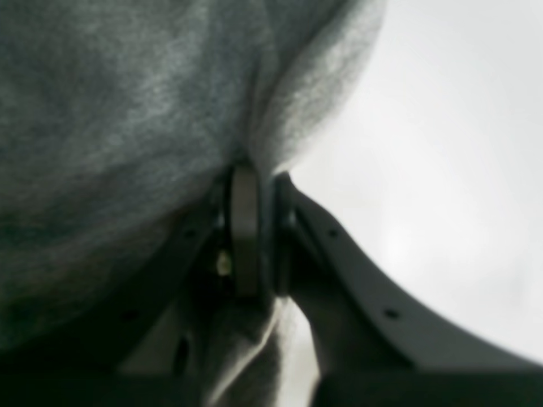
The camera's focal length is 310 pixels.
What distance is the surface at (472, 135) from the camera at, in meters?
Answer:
0.148 m
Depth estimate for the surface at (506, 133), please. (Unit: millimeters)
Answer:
149 mm
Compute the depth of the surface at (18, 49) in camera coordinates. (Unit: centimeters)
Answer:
9.9 cm
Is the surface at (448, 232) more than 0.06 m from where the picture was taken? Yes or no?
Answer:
yes
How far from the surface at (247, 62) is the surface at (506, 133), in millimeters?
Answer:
128 mm
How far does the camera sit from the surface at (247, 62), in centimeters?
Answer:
10.4 cm
